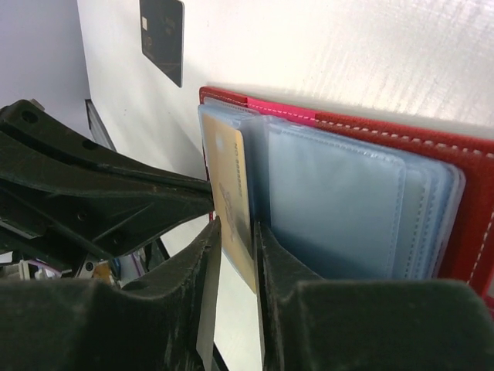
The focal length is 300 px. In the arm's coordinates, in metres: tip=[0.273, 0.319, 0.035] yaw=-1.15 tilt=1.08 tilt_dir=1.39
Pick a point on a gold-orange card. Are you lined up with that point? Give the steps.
Gold-orange card: at (224, 141)
Going straight down, the gripper lands at: (239, 226)
Error right in the picture ≈ -0.004 m
Error up in the picture ≈ 0.042 m
Picture right, in the arm's axes = (cos(yaw), sin(yaw)) = (cos(-1.15), sin(-1.15)) = (0.408, -0.913)
Picture up, in the arm's axes = (-sin(yaw), cos(yaw)) = (0.913, 0.408)
Move = error right · picture right + error up · picture up = -0.004 · (0.408, -0.913) + 0.042 · (0.913, 0.408) = (0.037, 0.021) m
Goal = tip + move = (0.273, 0.319) + (0.037, 0.021) = (0.310, 0.340) m
Length of the move = √(0.037² + 0.021²) = 0.043 m
Lined up (within 0.02 m)? 0.043 ≥ 0.02, so no
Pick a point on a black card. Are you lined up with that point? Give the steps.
Black card: at (162, 15)
Going straight down, the gripper lands at: (239, 226)
Error right in the picture ≈ -0.121 m
Error up in the picture ≈ 0.111 m
Picture right, in the arm's axes = (cos(yaw), sin(yaw)) = (cos(-1.15), sin(-1.15)) = (0.408, -0.913)
Picture up, in the arm's axes = (-sin(yaw), cos(yaw)) = (0.913, 0.408)
Move = error right · picture right + error up · picture up = -0.121 · (0.408, -0.913) + 0.111 · (0.913, 0.408) = (0.052, 0.156) m
Goal = tip + move = (0.273, 0.319) + (0.052, 0.156) = (0.325, 0.475) m
Length of the move = √(0.052² + 0.156²) = 0.164 m
Lined up (within 0.02 m)? 0.164 ≥ 0.02, so no
